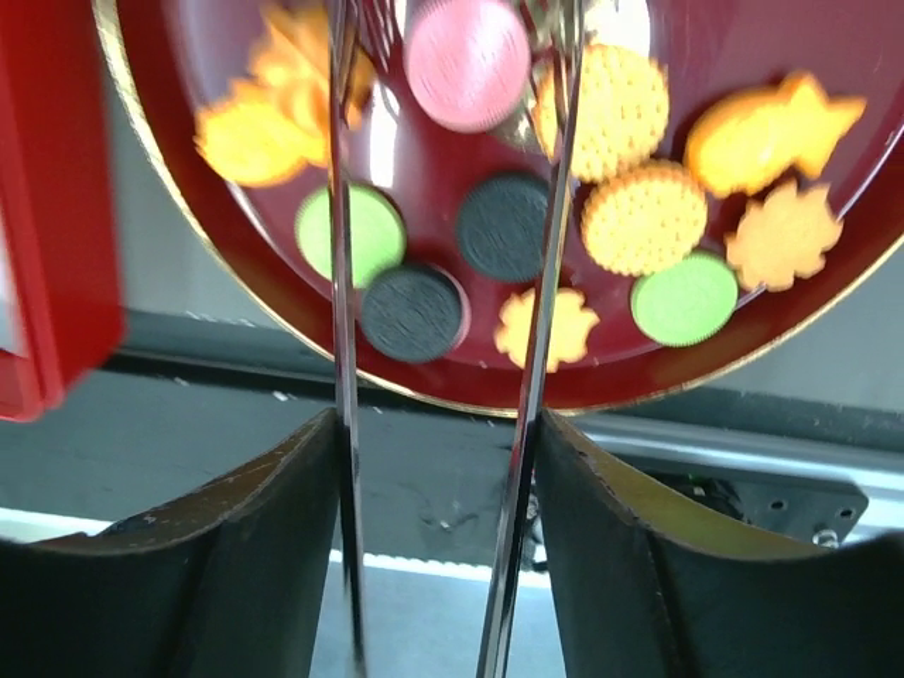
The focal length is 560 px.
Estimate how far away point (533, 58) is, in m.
0.201
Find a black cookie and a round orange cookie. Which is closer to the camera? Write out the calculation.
Black cookie: at (503, 212), depth: about 22.1 cm
Round orange cookie: at (623, 105), depth: about 19.9 cm
Depths: 19.9 < 22.1
Closer to the camera: round orange cookie
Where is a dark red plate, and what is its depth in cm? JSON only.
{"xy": [174, 50], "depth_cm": 20.4}
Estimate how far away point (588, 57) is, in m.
0.192
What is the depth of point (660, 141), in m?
0.214
